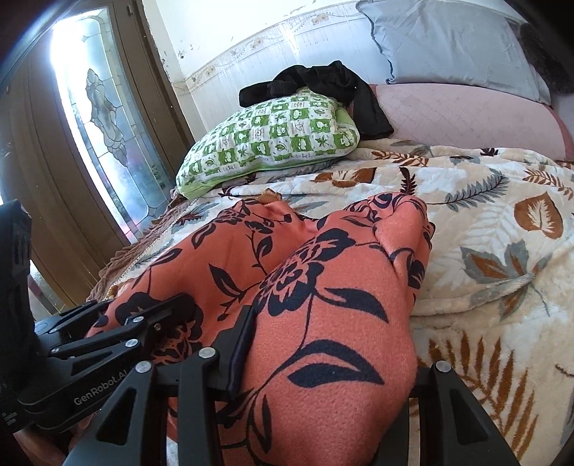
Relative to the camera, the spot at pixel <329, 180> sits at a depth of 402 millimetres.
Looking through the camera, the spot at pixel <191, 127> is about 974 millimetres away.
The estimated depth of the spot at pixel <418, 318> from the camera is 164 millimetres.
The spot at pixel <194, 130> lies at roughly 999 millimetres from the camera.
